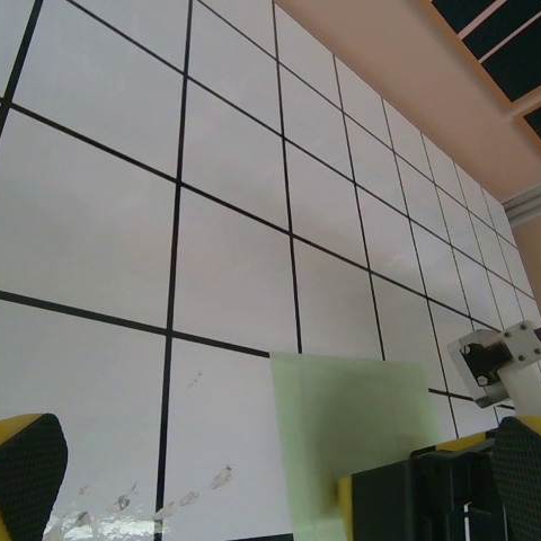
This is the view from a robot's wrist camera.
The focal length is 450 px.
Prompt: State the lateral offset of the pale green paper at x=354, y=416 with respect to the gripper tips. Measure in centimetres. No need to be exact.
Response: Right: 6cm

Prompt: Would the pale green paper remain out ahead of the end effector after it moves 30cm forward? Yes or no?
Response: No

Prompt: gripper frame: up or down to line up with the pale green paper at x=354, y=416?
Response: Down

